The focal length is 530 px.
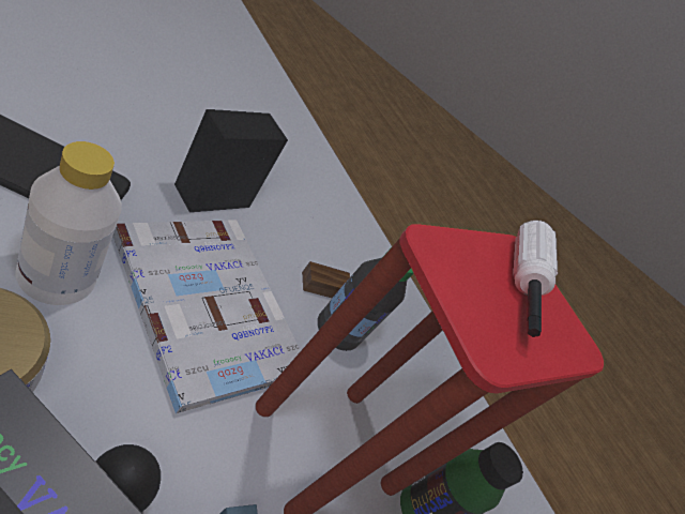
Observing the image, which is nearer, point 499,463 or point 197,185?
point 499,463

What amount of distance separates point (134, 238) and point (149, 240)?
0.013 metres

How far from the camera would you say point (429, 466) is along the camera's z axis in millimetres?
399

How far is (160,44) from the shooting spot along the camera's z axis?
689mm

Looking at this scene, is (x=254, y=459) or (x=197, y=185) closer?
(x=254, y=459)

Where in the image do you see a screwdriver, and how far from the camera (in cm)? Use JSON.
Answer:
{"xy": [535, 268], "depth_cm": 29.8}

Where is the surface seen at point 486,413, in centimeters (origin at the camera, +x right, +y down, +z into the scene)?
(9.8, 10.6, 35.8)

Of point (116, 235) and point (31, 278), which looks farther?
point (116, 235)

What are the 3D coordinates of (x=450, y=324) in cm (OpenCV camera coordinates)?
(5.3, 3.3, 26.0)

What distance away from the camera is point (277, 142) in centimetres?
50.9

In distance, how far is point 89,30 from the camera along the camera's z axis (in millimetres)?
631

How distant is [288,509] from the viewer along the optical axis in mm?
378

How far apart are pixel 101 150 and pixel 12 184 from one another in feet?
0.478

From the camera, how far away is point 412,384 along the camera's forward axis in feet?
1.741

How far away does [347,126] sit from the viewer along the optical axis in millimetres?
2410

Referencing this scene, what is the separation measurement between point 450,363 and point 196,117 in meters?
0.411

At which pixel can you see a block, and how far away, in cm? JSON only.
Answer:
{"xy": [323, 280], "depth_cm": 53.4}

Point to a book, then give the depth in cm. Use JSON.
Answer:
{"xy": [204, 310], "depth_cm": 44.5}

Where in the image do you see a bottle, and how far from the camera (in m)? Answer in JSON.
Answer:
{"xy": [69, 226], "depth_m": 0.339}

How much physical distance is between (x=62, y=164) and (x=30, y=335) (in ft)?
0.364

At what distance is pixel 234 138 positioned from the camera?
471 mm
